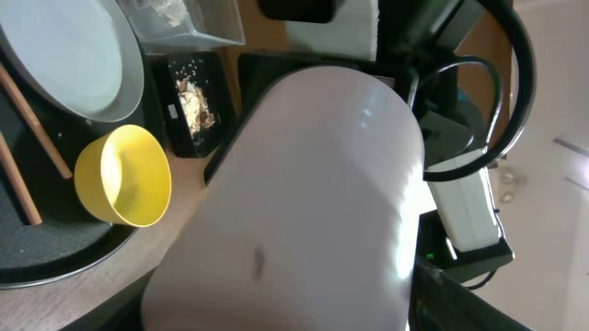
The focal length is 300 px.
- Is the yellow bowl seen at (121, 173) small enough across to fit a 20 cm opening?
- Yes.
